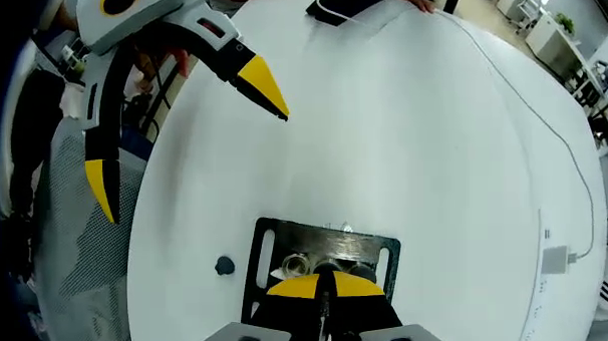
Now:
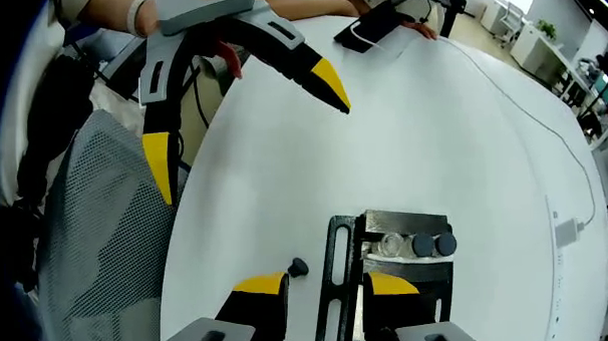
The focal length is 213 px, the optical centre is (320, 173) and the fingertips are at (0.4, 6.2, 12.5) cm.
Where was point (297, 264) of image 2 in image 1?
[223, 263]
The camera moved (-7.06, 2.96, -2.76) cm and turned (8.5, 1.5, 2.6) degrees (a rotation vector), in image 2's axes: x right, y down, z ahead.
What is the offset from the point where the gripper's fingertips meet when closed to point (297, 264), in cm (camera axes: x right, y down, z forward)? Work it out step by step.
Same point in image 1: (223, 263)
Lens distortion: too large to triangulate
Estimated depth ≈ 18.0 cm
Right of the camera ≈ -2.1 cm
Down from the camera ≈ 8.3 cm
From the fingertips = (right, down, depth) − fingertips = (-2.1, 8.3, 18.0) − (0.4, 6.2, 12.5) = (-2.5, 2.1, 5.5) cm
Would closing now pinch that exact spot? no
